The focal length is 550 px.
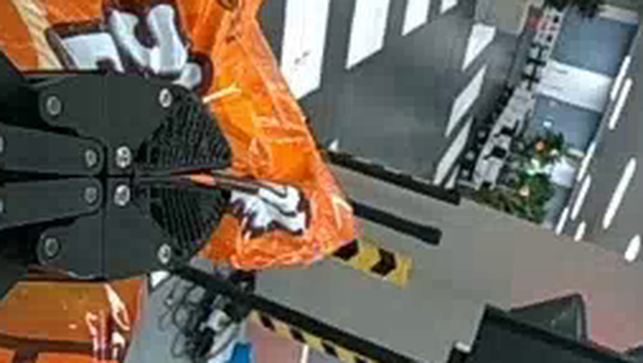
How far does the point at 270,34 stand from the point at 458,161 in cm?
714.2

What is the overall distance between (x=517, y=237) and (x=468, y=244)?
12.14 inches

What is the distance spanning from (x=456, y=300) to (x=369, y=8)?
5.708 ft

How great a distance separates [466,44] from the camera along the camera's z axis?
6199mm

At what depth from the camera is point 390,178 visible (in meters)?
2.764

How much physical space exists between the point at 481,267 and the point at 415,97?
2545 millimetres

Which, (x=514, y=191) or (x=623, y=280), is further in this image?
(x=514, y=191)

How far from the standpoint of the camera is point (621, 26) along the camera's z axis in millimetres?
11765

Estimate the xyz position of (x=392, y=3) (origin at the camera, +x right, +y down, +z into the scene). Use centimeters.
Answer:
(46.0, -113.2, 346.3)

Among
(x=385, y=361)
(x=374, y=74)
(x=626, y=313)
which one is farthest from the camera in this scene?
(x=374, y=74)

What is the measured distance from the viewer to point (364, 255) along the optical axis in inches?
98.46

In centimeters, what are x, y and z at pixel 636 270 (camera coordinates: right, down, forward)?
(162.4, 46.4, 263.8)

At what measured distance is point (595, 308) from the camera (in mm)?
2356

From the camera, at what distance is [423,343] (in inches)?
101.78

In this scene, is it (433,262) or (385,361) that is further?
(433,262)

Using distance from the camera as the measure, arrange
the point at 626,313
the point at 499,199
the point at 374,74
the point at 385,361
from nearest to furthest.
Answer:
the point at 385,361 < the point at 626,313 < the point at 374,74 < the point at 499,199

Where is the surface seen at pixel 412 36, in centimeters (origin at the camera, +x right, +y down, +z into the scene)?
(70.5, -110.5, 413.3)

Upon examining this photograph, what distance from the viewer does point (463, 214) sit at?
115.21 inches

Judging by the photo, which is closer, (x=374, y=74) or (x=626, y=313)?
(x=626, y=313)

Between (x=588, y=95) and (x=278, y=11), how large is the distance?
12.357 metres

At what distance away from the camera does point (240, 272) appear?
274.3 cm

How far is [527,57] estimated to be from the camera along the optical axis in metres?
12.719

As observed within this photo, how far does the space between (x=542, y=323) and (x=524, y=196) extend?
8.995 meters
